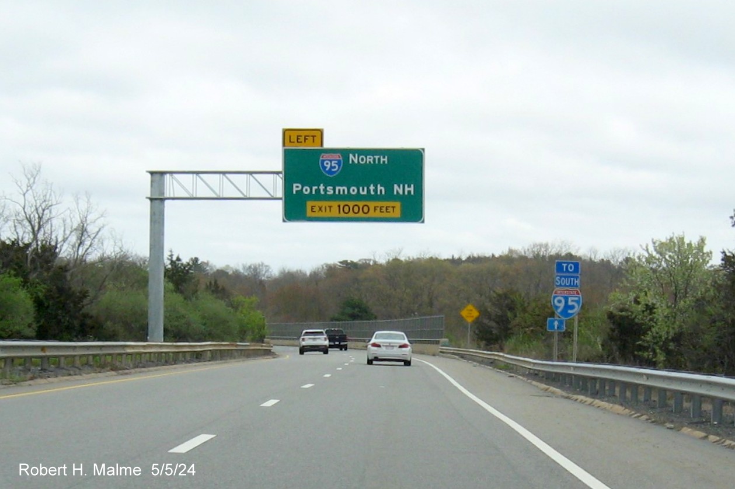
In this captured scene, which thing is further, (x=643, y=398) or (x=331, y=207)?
(x=331, y=207)

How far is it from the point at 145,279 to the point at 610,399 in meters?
62.3

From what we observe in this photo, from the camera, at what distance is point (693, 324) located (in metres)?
48.7

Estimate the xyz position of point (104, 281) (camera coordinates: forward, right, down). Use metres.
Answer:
(73.94, -20.04, 2.83)

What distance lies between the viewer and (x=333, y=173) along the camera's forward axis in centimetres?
3175

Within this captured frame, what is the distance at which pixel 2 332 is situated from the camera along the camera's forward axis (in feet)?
152

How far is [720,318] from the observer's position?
139 feet

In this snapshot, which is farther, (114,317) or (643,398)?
(114,317)

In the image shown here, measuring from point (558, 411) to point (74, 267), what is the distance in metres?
62.1

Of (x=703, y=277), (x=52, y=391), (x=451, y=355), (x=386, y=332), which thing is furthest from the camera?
(x=703, y=277)

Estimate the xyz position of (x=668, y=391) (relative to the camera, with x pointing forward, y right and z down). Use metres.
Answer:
(15.84, 4.91, 2.40)

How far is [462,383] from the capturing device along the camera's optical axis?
25077 millimetres

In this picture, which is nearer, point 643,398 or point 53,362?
point 643,398

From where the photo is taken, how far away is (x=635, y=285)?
73.2m

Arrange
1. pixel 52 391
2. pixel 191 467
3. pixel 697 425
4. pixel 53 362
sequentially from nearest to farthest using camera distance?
pixel 191 467, pixel 697 425, pixel 52 391, pixel 53 362

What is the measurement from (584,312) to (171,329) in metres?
28.2

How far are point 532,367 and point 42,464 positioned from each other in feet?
71.5

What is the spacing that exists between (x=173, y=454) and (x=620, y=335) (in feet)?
188

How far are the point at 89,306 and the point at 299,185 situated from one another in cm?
3830

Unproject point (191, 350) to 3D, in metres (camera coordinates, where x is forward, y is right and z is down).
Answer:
(36.31, -6.61, 3.97)

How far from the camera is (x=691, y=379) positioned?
539 inches

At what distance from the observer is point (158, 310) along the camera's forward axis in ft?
111

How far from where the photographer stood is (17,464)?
8587mm
